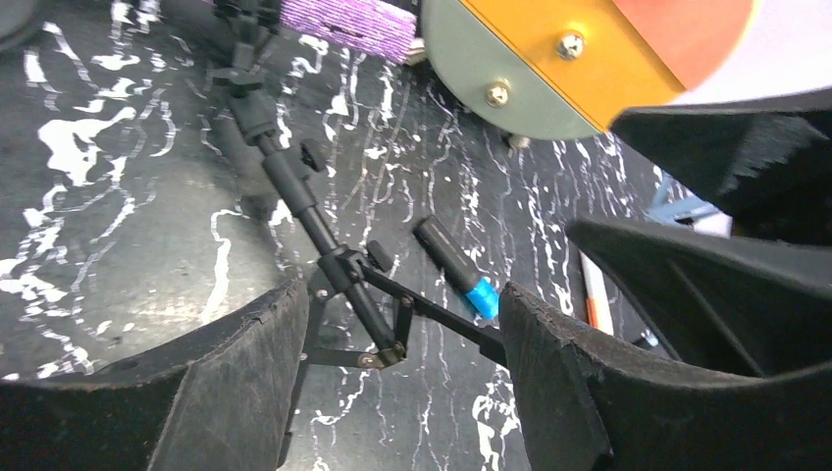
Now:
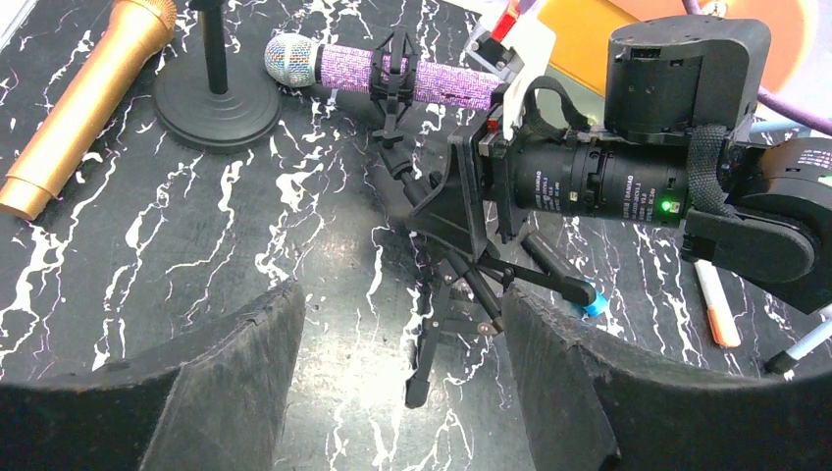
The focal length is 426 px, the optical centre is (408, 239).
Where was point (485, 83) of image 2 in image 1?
[385, 19]
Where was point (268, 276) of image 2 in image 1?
[21, 297]
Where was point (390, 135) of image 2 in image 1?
[243, 80]
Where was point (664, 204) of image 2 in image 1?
moved
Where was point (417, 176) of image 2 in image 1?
[283, 140]
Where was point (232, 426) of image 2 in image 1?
on the gripper
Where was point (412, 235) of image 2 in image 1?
[274, 222]
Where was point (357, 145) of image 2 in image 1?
[193, 84]
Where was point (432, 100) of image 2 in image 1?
[308, 31]
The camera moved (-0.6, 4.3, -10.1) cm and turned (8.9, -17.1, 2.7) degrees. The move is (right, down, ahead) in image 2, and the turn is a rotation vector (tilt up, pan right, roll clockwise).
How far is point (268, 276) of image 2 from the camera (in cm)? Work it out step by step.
Same point in image 1: (21, 297)
Lens distortion: small
Without the rotation = (21, 297) rotated by (-8.9, 17.1, -2.7) degrees = (204, 362)
Disparity in y = 362 - 276 = 86 px
Pixels from centre = 362 - 239 = 123 px
Depth = (focal length * move down - pixels from centre * move ahead) / disparity = (426 * 4.3 - 123 * (-10.1)) / 86 = (1831.8 - (-1242.3)) / 86 = 3074.1 / 86 = 35.7 cm
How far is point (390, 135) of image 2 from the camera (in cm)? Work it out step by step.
Same point in image 1: (243, 80)
Lens distortion: small
Without the rotation = (243, 80) rotated by (-8.9, 17.1, -2.7) degrees = (377, 164)
Disparity in y = 164 - 135 = 29 px
Pixels from centre = 164 - 239 = -75 px
Depth = (focal length * move down - pixels from centre * move ahead) / disparity = (426 * 4.3 - (-75) * (-10.1)) / 29 = (1831.8 - 757.5) / 29 = 1074.3 / 29 = 37.0 cm
